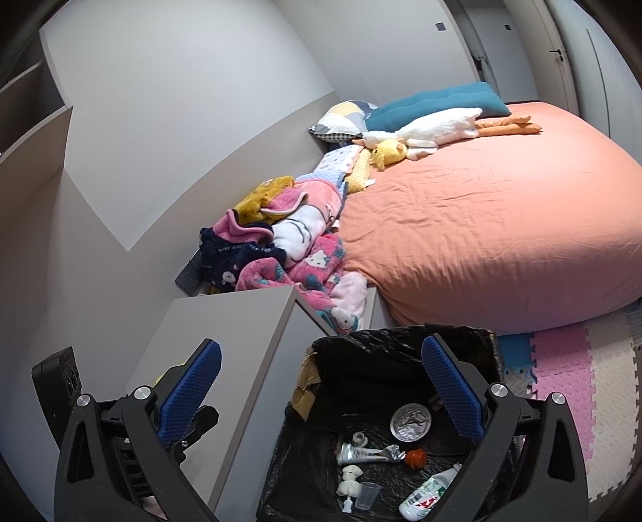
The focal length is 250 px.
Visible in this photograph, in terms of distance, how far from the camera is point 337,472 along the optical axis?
1.281ft

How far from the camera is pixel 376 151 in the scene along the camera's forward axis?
1.24 m

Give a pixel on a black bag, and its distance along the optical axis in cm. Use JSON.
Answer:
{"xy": [401, 341], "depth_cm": 36.3}

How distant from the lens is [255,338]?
37.7cm

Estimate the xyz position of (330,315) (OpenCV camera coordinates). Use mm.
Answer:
(20, 106, 573)

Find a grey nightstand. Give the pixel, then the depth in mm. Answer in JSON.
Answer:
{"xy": [241, 321], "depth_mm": 425}

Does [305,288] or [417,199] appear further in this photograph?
[417,199]

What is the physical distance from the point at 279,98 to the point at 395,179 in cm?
93.5

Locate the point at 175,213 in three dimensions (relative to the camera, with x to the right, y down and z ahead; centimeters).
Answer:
(-49.1, -19.2, 71.2)

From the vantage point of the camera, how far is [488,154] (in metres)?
0.86

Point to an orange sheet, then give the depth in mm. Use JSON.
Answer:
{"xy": [502, 225], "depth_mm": 610}

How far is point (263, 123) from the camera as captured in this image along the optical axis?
114.5 centimetres

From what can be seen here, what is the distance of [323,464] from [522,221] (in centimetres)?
84.9

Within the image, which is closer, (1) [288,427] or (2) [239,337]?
(1) [288,427]

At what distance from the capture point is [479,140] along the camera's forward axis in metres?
0.97

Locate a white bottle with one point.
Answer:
[429,494]

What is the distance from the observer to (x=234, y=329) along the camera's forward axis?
42.1cm

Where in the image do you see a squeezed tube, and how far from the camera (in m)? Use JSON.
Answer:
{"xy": [369, 454], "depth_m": 0.394}

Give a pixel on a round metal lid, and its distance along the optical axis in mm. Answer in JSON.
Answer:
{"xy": [411, 422], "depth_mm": 394}

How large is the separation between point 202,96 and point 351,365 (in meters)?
1.18

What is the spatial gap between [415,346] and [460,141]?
4.071ft

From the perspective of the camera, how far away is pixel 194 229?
0.77 m

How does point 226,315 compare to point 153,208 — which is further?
point 153,208
